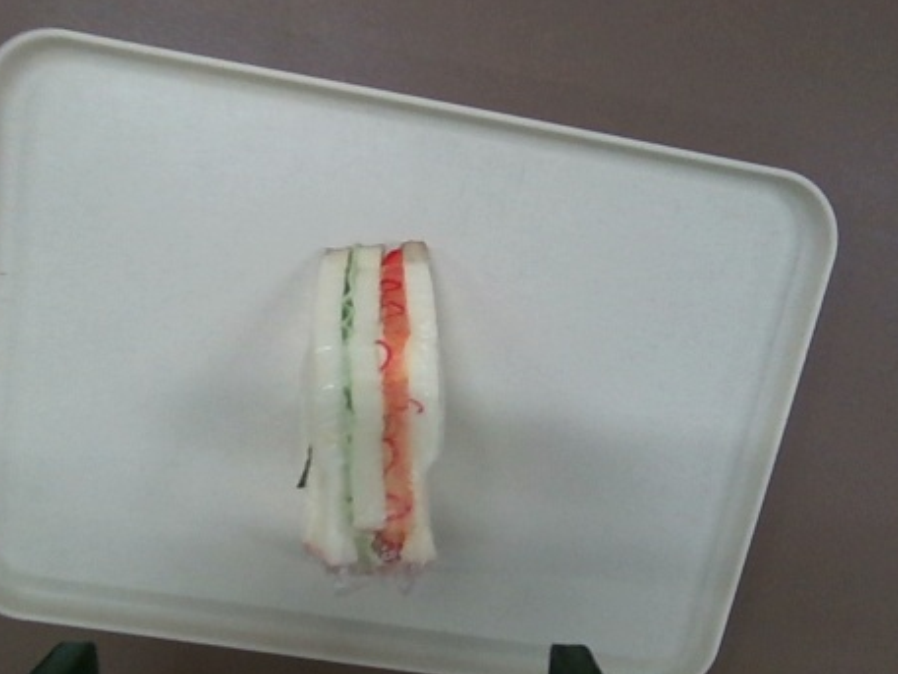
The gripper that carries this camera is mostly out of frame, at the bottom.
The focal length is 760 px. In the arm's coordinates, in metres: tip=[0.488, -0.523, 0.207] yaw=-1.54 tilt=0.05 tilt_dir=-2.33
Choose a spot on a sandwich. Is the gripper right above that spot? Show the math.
Sandwich: pixel (378, 407)
Going straight down, the gripper lands at: (340, 458)
Gap right in the picture ≈ 0.016 m
Gap up in the picture ≈ 0.023 m
Picture right, in the arm's axes = (cos(yaw), sin(yaw)) = (cos(-1.54), sin(-1.54)) = (0.031, -1.000)
Picture up, in the arm's axes = (-sin(yaw), cos(yaw)) = (1.000, 0.031)
Move = gap right · picture right + gap up · picture up = 0.016 · (0.031, -1.000) + 0.023 · (1.000, 0.031) = (0.023, -0.015) m
Target = tip + move = (0.488, -0.523) + (0.023, -0.015) = (0.511, -0.538) m
Distance to move = √(0.023² + (-0.015)²) = 0.027 m
Lined up (within 0.02 m)? 0.027 ≥ 0.02, so no
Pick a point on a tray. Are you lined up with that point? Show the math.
Tray: pixel (107, 224)
Going straight down, the gripper lands at: (340, 458)
Gap right in the picture ≈ -0.102 m
Gap up in the picture ≈ 0.097 m
Picture right, in the arm's axes = (cos(yaw), sin(yaw)) = (cos(-1.54), sin(-1.54)) = (0.031, -1.000)
Picture up, in the arm's axes = (-sin(yaw), cos(yaw)) = (1.000, 0.031)
Move = gap right · picture right + gap up · picture up = -0.102 · (0.031, -1.000) + 0.097 · (1.000, 0.031) = (0.094, 0.105) m
Target = tip + move = (0.488, -0.523) + (0.094, 0.105) = (0.582, -0.418) m
Distance to move = √(0.094² + 0.105²) = 0.141 m
Lined up (within 0.02 m)? 0.141 ≥ 0.02, so no
